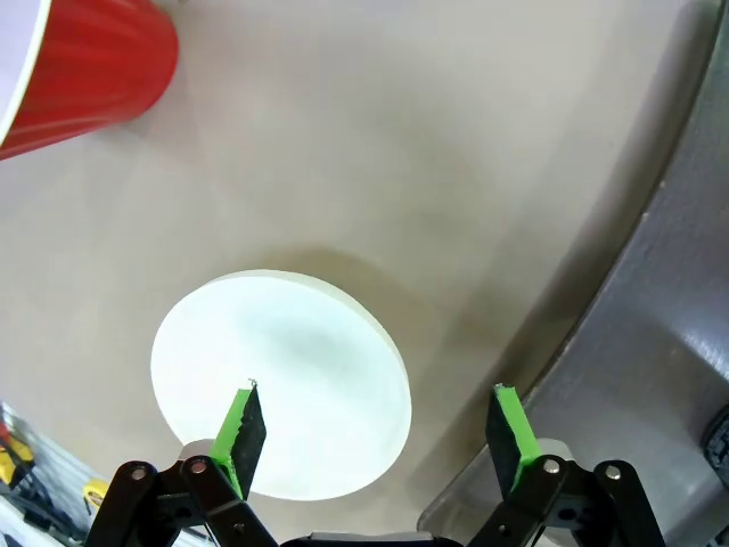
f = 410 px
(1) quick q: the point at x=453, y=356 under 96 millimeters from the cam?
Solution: No
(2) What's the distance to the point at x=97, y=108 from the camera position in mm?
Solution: About 120 millimeters
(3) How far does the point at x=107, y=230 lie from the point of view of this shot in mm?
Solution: About 193 millimeters
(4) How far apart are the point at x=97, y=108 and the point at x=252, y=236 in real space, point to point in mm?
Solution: About 93 millimeters
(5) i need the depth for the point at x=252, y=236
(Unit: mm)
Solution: About 189 millimeters
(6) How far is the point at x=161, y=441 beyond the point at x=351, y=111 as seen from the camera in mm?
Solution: About 73 millimeters
